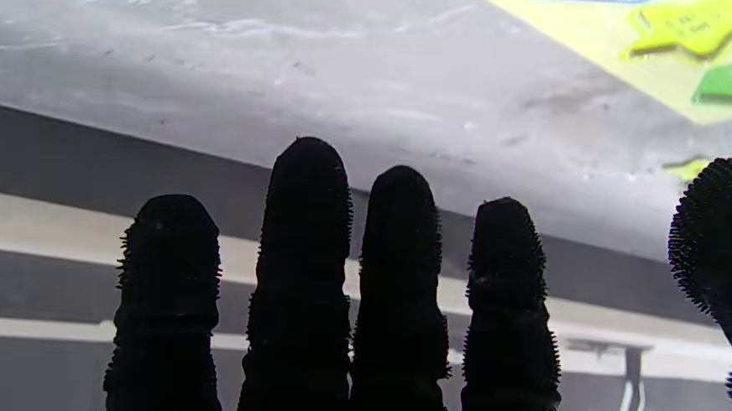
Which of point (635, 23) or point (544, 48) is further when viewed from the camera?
point (544, 48)

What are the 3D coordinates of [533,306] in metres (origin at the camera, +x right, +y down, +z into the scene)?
(0.037, 0.022, 0.100)

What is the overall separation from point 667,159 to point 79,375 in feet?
1.45

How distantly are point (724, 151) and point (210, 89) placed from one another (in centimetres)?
30.7

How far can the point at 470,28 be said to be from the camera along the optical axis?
17.5 cm

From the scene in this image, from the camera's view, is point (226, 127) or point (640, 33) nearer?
point (640, 33)

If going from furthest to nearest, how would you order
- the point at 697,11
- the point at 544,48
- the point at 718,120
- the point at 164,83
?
the point at 164,83, the point at 718,120, the point at 544,48, the point at 697,11

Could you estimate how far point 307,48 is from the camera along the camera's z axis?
205 millimetres

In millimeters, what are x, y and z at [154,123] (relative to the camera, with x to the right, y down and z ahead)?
(-153, -59, 338)

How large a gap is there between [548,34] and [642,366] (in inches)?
29.29

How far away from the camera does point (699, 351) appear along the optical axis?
80.1 centimetres

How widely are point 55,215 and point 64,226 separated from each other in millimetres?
10

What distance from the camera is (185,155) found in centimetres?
39.3

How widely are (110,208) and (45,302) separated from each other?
8.0 cm

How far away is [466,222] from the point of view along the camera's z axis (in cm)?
54.8

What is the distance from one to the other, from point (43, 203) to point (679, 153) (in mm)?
438

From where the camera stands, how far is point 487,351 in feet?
0.33

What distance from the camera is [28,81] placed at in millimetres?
284

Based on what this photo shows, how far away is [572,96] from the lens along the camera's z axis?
22.3cm

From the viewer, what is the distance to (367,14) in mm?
175

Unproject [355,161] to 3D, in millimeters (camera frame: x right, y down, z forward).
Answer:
(-8, -36, 376)

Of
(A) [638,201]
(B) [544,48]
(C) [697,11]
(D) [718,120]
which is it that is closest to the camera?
(C) [697,11]
